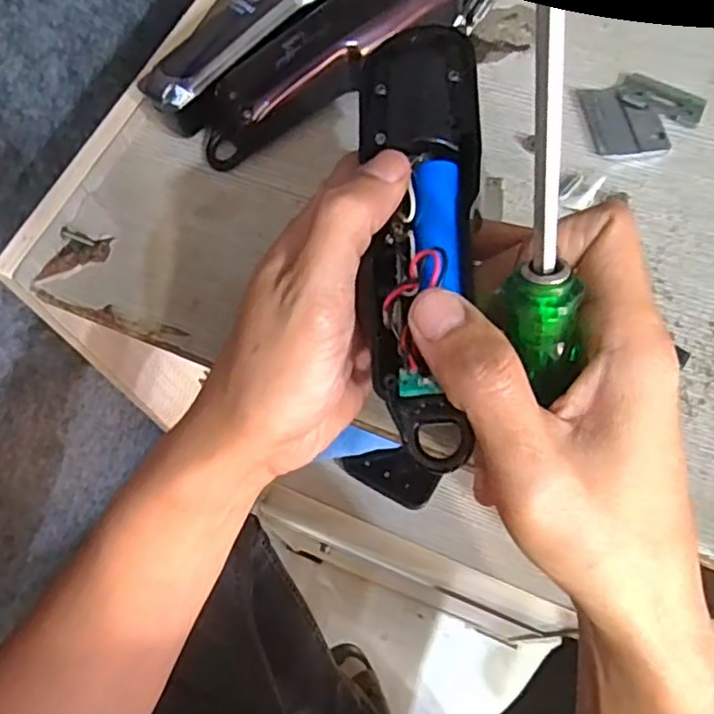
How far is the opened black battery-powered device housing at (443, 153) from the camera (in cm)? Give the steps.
Opposite edges: (427, 24), (421, 465)
Physical size ~ 15.9 cm
Size in the image = sqrt((427 - 421)**2 + (465 - 24)**2) = 441 px
Focal length ~ 640 px
Depth = focal length * physical size / size in the image = 640 * 15.9 / 441 = 23.1 cm
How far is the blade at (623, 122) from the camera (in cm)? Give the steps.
Opposite edges: (576, 90), (669, 148)
Physical size ~ 5.8 cm
Size in the image = sqrt((669 - 576)**2 + (148 - 90)**2) = 110 px
Depth = focal length * physical size / size in the image = 640 * 5.8 / 110 = 33.7 cm
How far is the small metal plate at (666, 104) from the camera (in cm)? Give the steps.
Opposite edges: (617, 80), (702, 116)
Physical size ~ 4.9 cm
Size in the image = sqrt((702 - 617)**2 + (116 - 80)**2) = 92 px
Depth = focal length * physical size / size in the image = 640 * 4.9 / 92 = 34.1 cm
